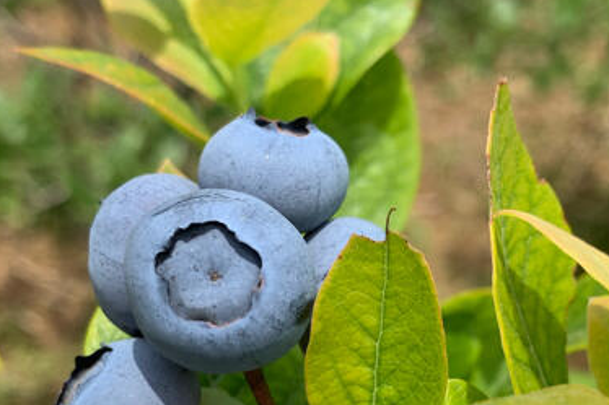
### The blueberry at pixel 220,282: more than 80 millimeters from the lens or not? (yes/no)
Yes.

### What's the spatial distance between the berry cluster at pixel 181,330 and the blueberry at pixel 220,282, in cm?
0.6 centimeters.

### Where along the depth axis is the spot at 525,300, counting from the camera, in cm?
15.1 centimeters.

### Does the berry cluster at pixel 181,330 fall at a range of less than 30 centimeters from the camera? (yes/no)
Yes.

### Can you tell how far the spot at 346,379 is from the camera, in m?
0.142 meters.

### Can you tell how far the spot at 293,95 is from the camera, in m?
0.182 meters.

